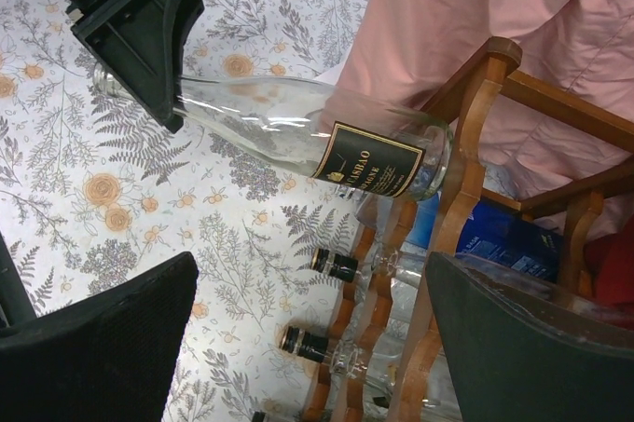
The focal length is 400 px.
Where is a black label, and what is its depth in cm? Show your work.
Pixel: (370, 163)
Edge pixels: (326, 149), (412, 178)
Size in the image = sqrt((412 - 326)^2 + (178 - 149)^2) = 91 px
Physical size: about 7.9 cm
Depth = focal length * physical size / size in the image = 400 * 7.9 / 91 = 34.7 cm
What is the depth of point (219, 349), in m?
0.465
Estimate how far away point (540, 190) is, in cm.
50.3
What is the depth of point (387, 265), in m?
0.373
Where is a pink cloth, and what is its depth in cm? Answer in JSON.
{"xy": [609, 35], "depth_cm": 29.1}
